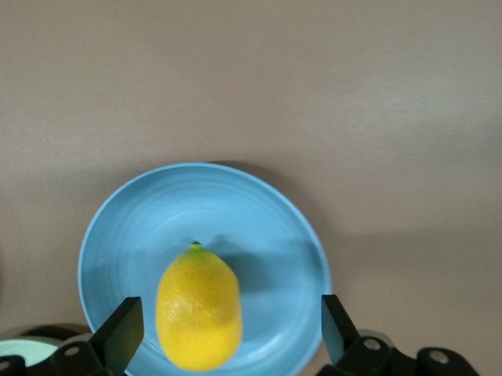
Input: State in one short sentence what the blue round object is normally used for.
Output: It is a plate, normally used for serving or holding food.
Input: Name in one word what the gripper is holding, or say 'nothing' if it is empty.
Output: Nothing
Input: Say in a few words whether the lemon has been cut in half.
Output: No, it's whole.
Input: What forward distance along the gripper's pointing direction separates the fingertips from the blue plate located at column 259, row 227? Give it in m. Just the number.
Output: 0.079
